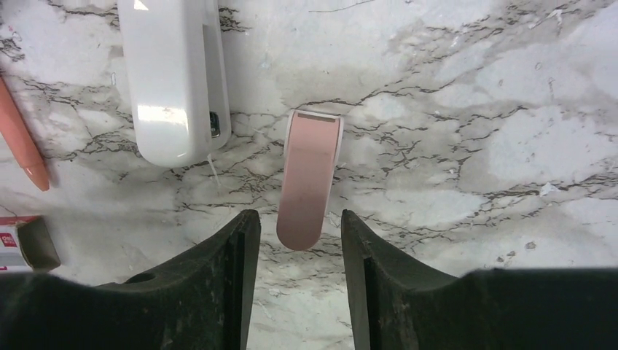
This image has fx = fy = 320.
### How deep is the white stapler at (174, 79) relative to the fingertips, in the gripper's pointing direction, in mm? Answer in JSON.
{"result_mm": 28}

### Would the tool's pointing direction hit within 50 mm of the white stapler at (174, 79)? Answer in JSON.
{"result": false}

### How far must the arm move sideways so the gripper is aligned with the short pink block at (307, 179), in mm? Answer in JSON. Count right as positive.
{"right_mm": 4}

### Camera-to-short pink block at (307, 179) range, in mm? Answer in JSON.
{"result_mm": 147}

